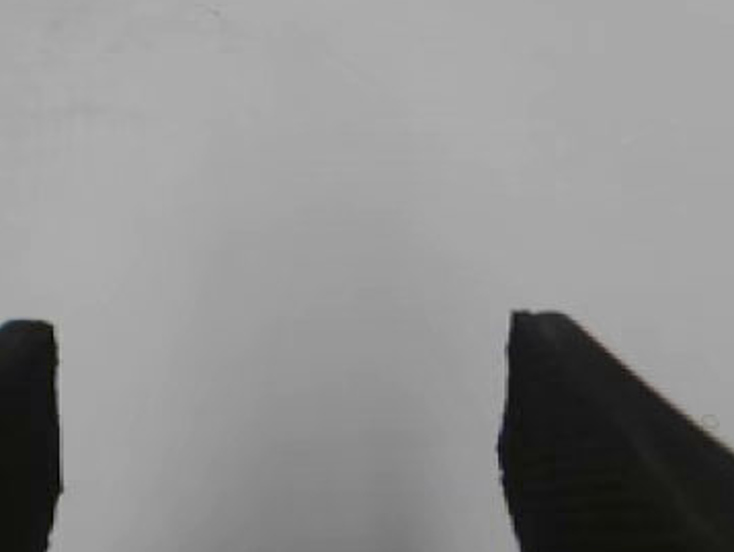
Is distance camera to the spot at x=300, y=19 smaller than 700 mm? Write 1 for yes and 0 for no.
1
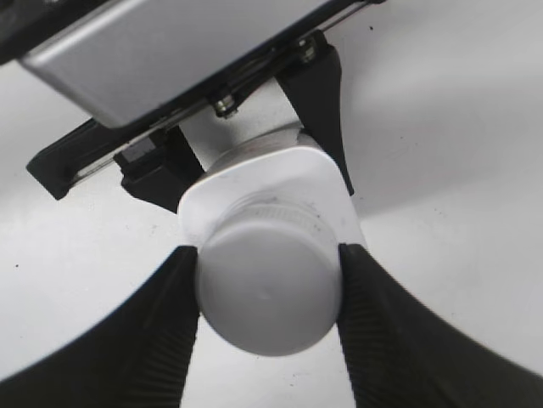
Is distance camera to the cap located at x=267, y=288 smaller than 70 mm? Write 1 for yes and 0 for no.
0
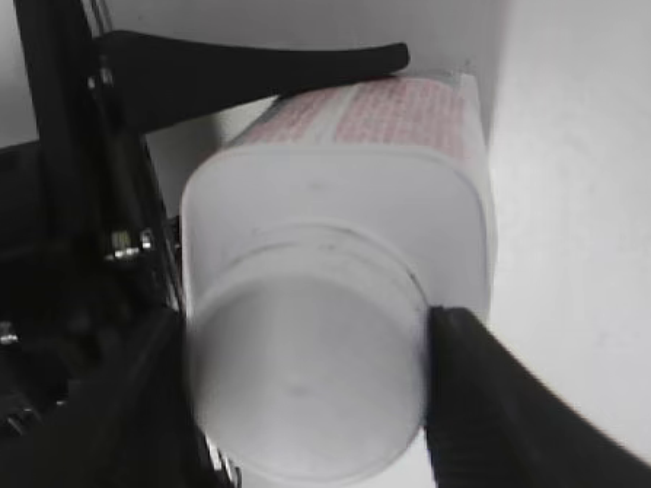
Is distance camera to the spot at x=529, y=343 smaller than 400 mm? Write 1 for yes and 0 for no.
1
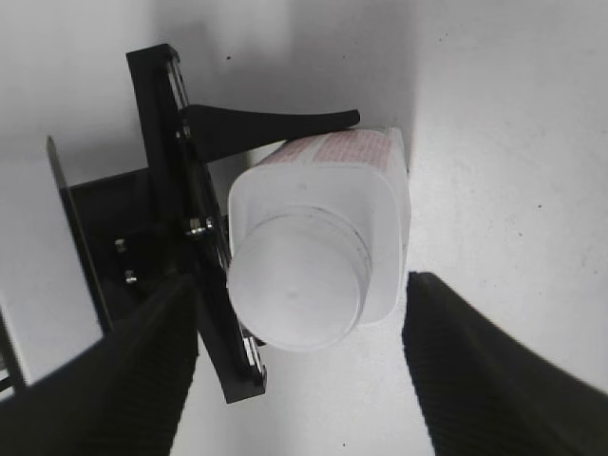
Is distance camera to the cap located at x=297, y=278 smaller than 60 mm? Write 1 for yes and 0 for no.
0
